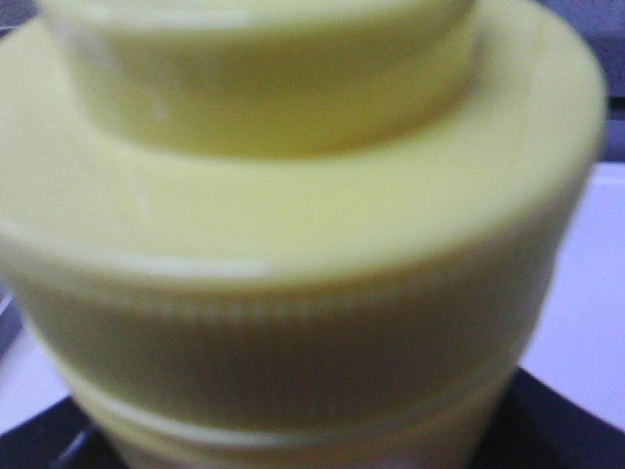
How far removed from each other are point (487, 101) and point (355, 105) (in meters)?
0.052

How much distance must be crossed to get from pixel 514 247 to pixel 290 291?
103 millimetres

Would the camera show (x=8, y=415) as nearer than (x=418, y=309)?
No

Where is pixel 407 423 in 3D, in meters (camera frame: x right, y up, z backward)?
(0.016, -0.035, -0.084)

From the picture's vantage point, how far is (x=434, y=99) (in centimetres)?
13.5

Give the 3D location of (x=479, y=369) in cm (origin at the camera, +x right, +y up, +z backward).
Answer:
(3.2, -2.8, -9.3)

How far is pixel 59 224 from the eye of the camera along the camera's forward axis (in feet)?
0.361

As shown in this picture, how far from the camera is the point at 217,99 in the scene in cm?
11.6

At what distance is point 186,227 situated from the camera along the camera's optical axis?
0.105m

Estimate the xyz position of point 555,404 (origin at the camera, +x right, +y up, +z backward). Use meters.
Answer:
(0.035, -0.027, -0.072)

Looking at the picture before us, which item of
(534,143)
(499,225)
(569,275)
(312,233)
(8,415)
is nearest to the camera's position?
(312,233)

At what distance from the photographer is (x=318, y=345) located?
0.083m

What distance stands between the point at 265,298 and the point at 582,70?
255 millimetres

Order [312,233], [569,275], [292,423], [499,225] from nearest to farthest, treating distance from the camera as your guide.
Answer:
[292,423]
[312,233]
[499,225]
[569,275]

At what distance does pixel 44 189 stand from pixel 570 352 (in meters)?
0.232

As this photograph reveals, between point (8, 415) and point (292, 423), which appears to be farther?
point (8, 415)

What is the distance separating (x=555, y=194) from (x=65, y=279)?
19.9 cm

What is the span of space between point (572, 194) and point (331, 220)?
0.256 meters

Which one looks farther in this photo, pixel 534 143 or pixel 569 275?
pixel 569 275

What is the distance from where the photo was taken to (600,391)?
8.58 inches

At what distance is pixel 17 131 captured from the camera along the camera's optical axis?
13.1cm

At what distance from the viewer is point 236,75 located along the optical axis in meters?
0.113

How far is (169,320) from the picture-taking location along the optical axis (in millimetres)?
87
